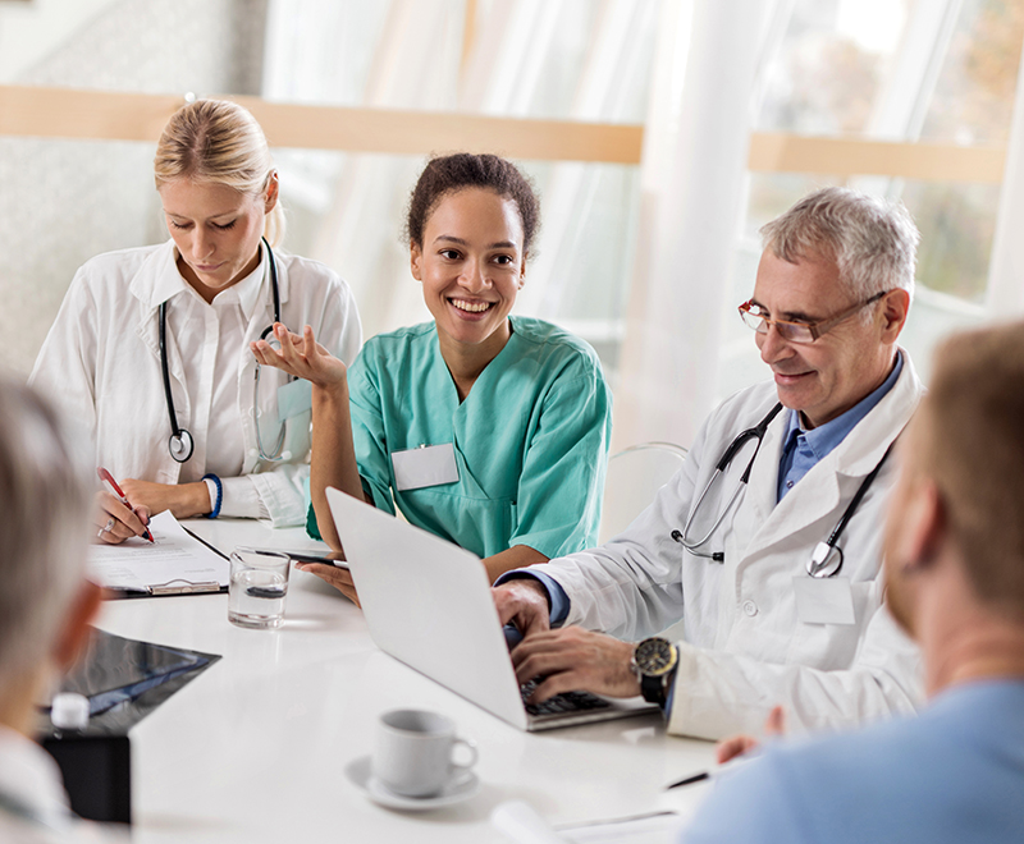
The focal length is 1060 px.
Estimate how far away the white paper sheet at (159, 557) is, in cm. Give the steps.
Opposite edges: (87, 569), (228, 561)
Physical size ≈ 24.5 cm
Apparent size = √((228 - 87)² + (569 - 561)²) = 141 px
Distance = focal length · physical size / apparent size = 1060 · 24.5 / 141 = 184.2 cm
